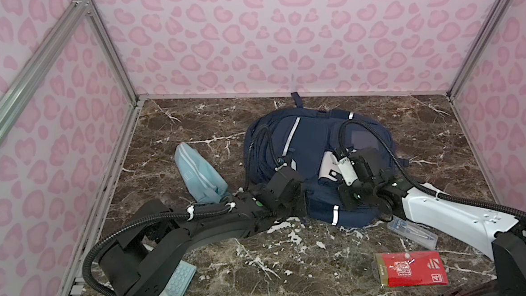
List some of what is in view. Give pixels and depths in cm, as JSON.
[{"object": "aluminium diagonal frame bar", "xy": [78, 5], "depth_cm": 91.3}, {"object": "red card box", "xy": [396, 270], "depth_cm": 83.5}]
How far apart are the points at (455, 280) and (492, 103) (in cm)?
57.2
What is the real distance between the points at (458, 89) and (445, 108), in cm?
9.8
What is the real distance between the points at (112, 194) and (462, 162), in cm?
107.1
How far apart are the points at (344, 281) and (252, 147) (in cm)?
44.0
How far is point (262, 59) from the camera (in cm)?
115.0
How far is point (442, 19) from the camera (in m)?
1.040
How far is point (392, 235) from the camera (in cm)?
90.2
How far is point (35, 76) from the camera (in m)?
0.742
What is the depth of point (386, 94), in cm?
124.4
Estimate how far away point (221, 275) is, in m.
0.836
